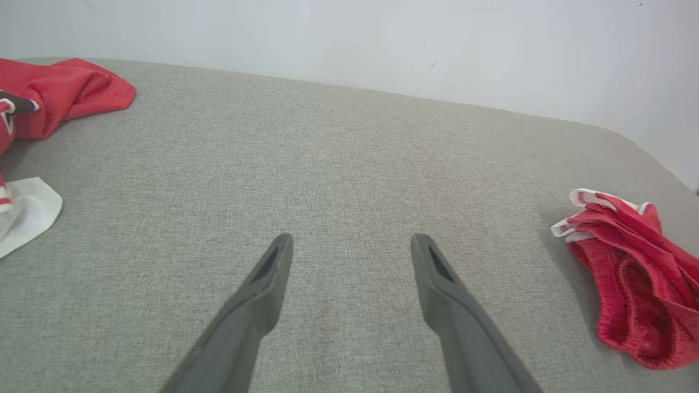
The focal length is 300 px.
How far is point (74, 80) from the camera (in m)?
0.240
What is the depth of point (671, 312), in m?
0.187
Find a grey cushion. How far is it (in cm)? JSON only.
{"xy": [241, 157], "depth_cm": 25.2}
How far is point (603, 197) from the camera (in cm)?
23.1
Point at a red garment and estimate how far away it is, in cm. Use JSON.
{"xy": [668, 298], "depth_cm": 18.4}
